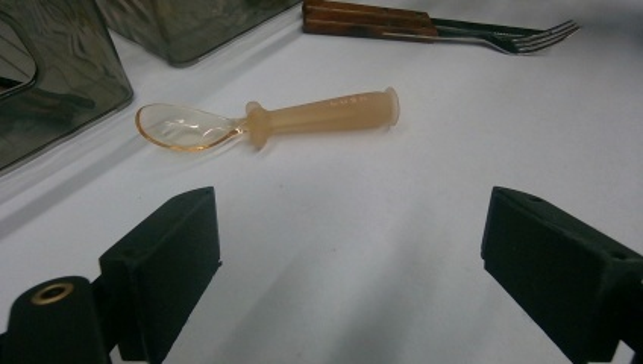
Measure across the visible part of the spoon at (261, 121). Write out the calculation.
Physical span ≈ 13.8 cm
Edge pixels: (139, 130), (397, 113)
Span in the image = sqrt((397 - 139)^2 + (130 - 113)^2) = 259 px
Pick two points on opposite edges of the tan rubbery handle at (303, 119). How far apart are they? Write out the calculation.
Physical span ≈ 8.2 cm
Edge pixels: (248, 125), (397, 110)
Span in the image = sqrt((397 - 248)^2 + (125 - 110)^2) = 150 px
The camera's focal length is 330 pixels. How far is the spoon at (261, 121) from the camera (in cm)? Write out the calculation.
Distance from the camera = focal length * physical span / span in the image = 330 * 13.8 / 259 = 17.6 cm
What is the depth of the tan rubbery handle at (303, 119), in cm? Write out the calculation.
Distance from the camera = focal length * physical span / span in the image = 330 * 8.2 / 150 = 18.0 cm
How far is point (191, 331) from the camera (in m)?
0.116
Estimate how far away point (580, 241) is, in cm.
6.1
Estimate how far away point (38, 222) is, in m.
0.135
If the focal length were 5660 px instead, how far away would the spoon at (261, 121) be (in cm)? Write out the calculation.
Distance from the camera = focal length * physical span / span in the image = 5660 * 13.8 / 259 = 301.6 cm
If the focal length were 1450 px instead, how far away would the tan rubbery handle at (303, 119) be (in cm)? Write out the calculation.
Distance from the camera = focal length * physical span / span in the image = 1450 * 8.2 / 150 = 79.3 cm
